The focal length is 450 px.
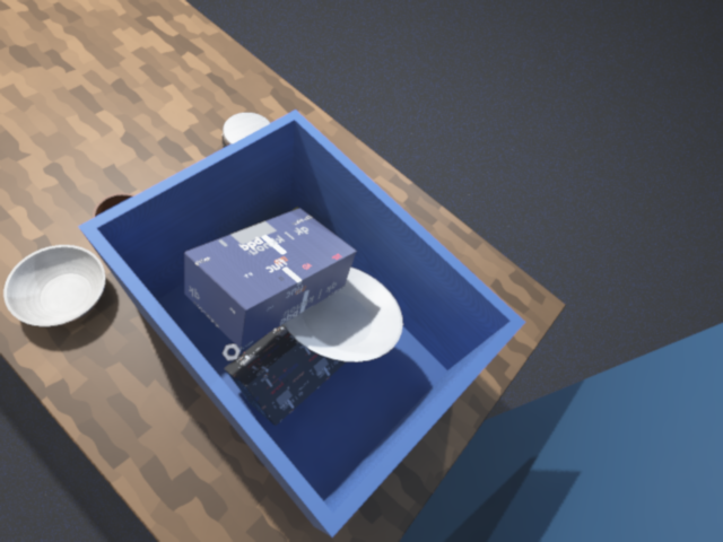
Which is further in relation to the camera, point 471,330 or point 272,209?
point 272,209

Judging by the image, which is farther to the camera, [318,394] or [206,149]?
[206,149]

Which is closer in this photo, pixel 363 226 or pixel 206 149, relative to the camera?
pixel 363 226

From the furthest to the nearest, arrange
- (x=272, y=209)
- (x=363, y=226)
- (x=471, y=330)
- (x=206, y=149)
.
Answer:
(x=206, y=149) → (x=272, y=209) → (x=363, y=226) → (x=471, y=330)

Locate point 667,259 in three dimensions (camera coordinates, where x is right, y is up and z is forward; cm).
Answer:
(129.9, 5.0, 191.1)

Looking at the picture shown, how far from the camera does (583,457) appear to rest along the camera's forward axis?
2.219ft

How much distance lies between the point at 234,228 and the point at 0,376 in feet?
3.611

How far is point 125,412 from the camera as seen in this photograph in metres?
0.602

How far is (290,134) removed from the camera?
615 mm

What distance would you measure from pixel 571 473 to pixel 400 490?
0.267 m

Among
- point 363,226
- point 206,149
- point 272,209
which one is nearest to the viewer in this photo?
point 363,226

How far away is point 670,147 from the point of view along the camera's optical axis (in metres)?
2.255

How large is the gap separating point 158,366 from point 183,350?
0.780 feet

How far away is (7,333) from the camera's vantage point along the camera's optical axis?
2.043ft

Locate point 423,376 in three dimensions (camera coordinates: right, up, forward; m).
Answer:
(0.094, -0.162, 0.689)

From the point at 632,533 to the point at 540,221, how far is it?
1.571 m

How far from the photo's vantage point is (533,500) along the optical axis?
709 millimetres

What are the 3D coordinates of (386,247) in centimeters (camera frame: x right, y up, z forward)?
(3.5, 3.2, 61.5)

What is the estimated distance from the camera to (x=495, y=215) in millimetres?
1867

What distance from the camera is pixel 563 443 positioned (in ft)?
2.538

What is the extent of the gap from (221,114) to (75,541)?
1129mm

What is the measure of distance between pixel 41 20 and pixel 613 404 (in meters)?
1.280

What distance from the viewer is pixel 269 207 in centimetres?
71.7
